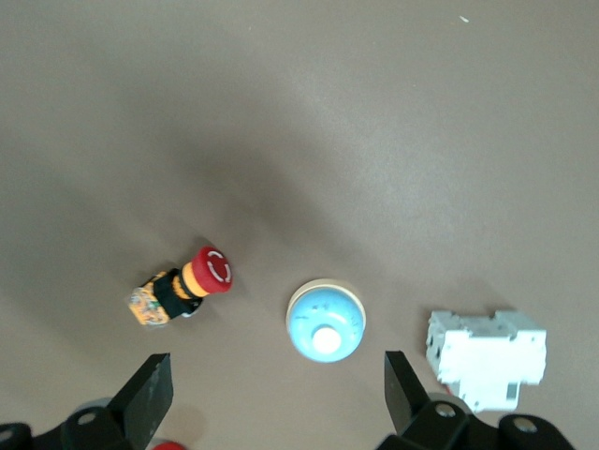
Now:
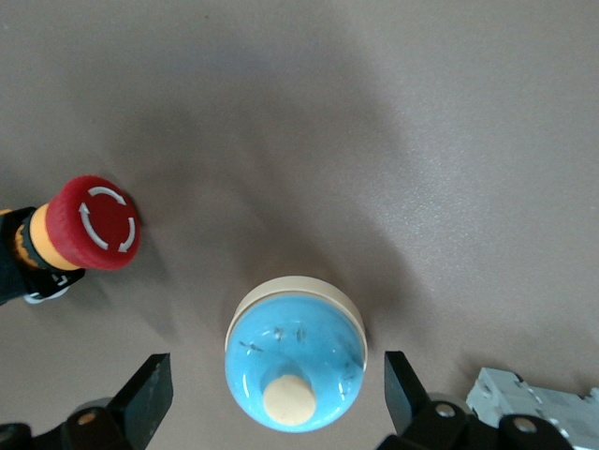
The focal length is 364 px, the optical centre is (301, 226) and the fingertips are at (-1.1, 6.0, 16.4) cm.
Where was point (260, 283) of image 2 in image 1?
[300, 286]
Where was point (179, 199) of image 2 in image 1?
[248, 250]
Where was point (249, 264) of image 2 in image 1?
[291, 278]
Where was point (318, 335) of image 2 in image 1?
[336, 306]
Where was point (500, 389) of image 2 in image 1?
[443, 324]
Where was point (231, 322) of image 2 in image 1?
[288, 310]
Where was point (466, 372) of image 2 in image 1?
[423, 315]
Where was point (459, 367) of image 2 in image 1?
[418, 313]
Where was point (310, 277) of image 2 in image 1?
[326, 278]
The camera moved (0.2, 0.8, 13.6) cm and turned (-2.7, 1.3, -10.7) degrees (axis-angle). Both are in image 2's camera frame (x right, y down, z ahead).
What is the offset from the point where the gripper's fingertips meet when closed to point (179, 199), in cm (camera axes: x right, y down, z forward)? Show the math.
In image 1: (248, 250)
Lens distortion: small
With the camera's turn undone = (248, 250) rotated by (2.7, -1.3, 10.7) degrees = (238, 222)
Disparity in x = 238 - 179 = 59 px
Pixels from centre = 238 - 301 = -63 px
Depth = (focal length × move right - pixels from centre × move ahead) / disparity = (364 × 0.2 - (-63) × 13.6) / 59 = (72.8 - (-856.8)) / 59 = 929.6 / 59 = 15.8 cm
Right of the camera = (x - centre x) × depth / focal length = (179 - 301) × 15.8 / 364 = -5.3 cm
Down from the camera = (y - centre y) × depth / focal length = (199 - 226) × 15.8 / 364 = -1.2 cm
From the fingertips = (right, down, depth) - fingertips = (-5.3, -1.2, 15.8) - (-1.1, 6.0, 16.4) = (-4.2, -7.2, -0.6) cm
If I closed now, would that point be between the fingertips? no
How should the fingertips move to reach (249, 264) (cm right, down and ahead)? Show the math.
In image 1: (291, 278)
Lens distortion: small
With the camera's turn undone = (291, 278) rotated by (2.7, -1.3, 10.7) degrees = (275, 257)
Disparity in x = 275 - 249 = 26 px
Pixels from centre = 275 - 301 = -26 px
Depth = (focal length × move right - pixels from centre × move ahead) / disparity = (364 × 0.2 - (-26) × 13.6) / 26 = (72.8 - (-353.6)) / 26 = 426.4 / 26 = 16.4 cm
Right of the camera = (x - centre x) × depth / focal length = (249 - 301) × 16.4 / 364 = -2.3 cm
Down from the camera = (y - centre y) × depth / focal length = (264 - 226) × 16.4 / 364 = 1.7 cm
From the fingertips = (right, down, depth) - fingertips = (-2.3, 1.7, 16.4) - (-1.1, 6.0, 16.4) = (-1.2, -4.3, 0.0) cm
If I closed now, would that point be between the fingertips? no
